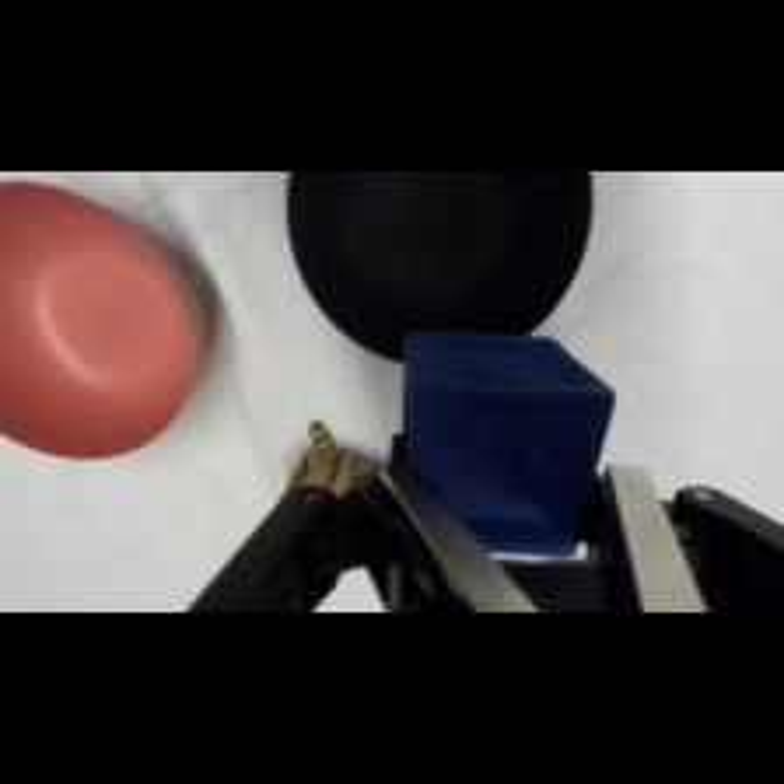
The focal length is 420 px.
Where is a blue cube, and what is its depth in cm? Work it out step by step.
Pixel: (509, 435)
Edge pixels: (411, 442), (599, 449)
Size in pixels = sqrt((599 - 411)**2 + (449 - 442)**2) = 188 px
Actual size ~ 5.1 cm
Distance from the camera = focal length * actual size / size in pixels = 420 * 5.1 / 188 = 11.4 cm
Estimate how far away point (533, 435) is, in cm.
11.4
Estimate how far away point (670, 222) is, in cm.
29.9
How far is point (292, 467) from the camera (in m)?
0.36
